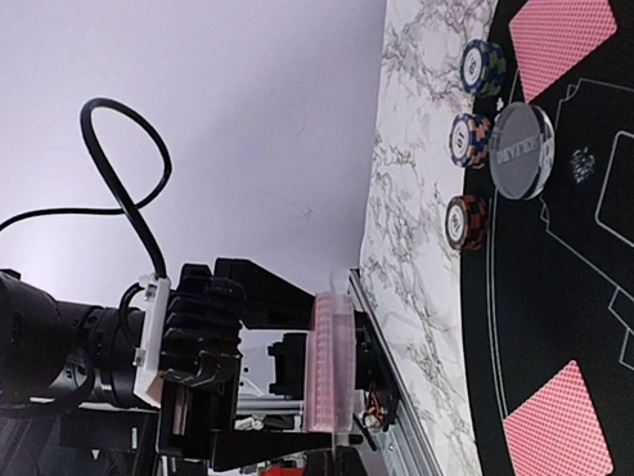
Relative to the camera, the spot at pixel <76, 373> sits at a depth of two hundred six millimetres.
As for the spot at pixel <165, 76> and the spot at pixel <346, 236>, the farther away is the spot at pixel <346, 236>.
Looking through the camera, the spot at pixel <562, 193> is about two hundred thirteen millimetres away.
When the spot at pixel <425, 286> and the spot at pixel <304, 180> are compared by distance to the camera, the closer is the spot at pixel <425, 286>.
